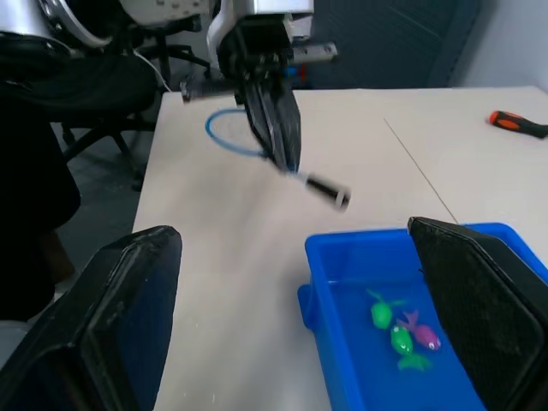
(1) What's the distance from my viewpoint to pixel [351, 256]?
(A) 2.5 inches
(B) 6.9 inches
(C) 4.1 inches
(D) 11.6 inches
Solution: (D)
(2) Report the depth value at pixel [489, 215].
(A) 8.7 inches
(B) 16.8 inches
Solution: (B)
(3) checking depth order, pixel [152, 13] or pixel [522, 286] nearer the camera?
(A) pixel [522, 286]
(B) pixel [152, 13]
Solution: (A)
